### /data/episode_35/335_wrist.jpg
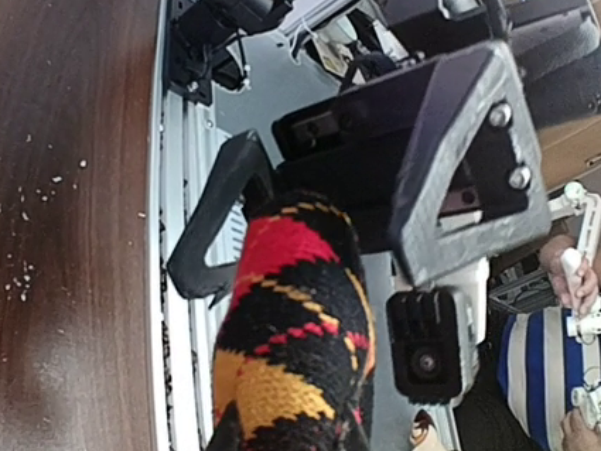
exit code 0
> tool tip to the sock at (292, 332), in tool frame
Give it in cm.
0.1 cm right, 2.5 cm up and 0.3 cm forward in the gripper frame.
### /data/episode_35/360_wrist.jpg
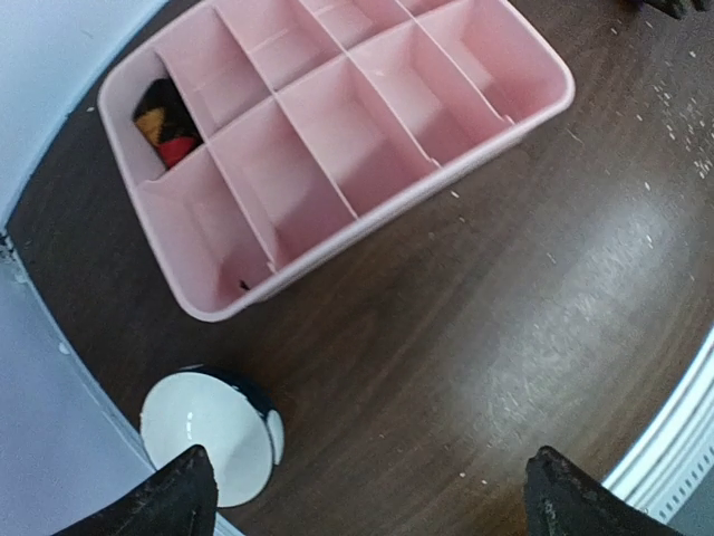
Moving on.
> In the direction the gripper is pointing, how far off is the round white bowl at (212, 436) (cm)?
It's 11.5 cm.
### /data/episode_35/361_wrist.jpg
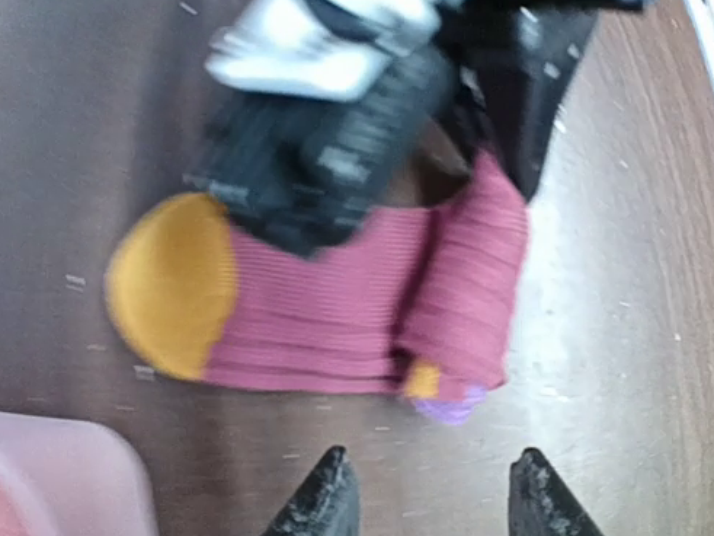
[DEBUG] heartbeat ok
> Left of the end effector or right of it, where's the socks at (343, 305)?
Left, no doubt.
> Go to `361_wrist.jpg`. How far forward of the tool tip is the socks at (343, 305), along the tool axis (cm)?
Approx. 8.2 cm.
